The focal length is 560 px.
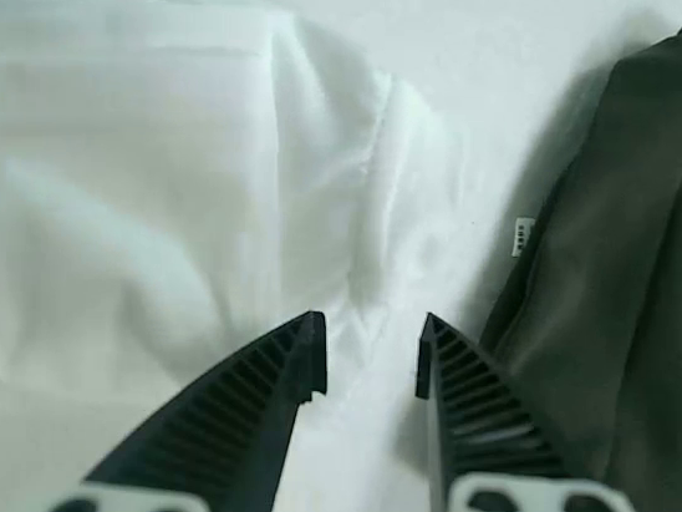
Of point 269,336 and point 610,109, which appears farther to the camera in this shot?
point 610,109

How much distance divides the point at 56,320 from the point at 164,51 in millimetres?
77

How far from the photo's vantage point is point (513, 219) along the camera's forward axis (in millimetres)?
175

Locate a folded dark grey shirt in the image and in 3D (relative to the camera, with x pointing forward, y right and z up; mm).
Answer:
(645, 264), at (165, 90, -3)

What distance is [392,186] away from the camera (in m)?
0.167

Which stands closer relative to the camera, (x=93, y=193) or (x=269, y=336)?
(x=269, y=336)

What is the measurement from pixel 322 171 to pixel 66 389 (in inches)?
3.54

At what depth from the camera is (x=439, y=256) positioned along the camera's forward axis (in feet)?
0.559

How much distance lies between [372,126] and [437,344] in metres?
0.073

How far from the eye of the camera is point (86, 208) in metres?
0.150

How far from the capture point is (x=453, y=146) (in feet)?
0.559

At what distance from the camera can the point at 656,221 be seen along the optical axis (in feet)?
0.539

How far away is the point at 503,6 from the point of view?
0.173 m

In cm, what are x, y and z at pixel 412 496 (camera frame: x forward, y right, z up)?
(17.0, 2.2, -7.3)

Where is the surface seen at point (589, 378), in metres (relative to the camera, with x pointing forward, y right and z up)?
(0.162, 0.072, -0.035)

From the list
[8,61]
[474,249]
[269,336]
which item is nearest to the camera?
[269,336]

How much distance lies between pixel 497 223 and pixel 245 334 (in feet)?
0.274

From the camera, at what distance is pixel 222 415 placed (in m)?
0.097
